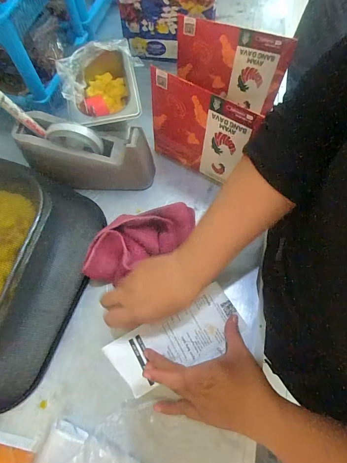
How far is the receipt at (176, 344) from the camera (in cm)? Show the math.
Edge pixels: (120, 376), (236, 309)
Actual span ~ 18.6 cm
Span in pixels = sqrt((236 - 120)**2 + (376 - 309)**2) = 134 px
Focal length ~ 290 px
Depth = focal length * actual span / span in pixels = 290 * 18.6 / 134 = 40.3 cm
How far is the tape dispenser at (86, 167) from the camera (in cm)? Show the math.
Edge pixels: (16, 144), (155, 164)
Actual span ~ 22.2 cm
Span in pixels = sqrt((155 - 16)**2 + (164 - 144)**2) = 140 px
Depth = focal length * actual span / span in pixels = 290 * 22.2 / 140 = 46.0 cm
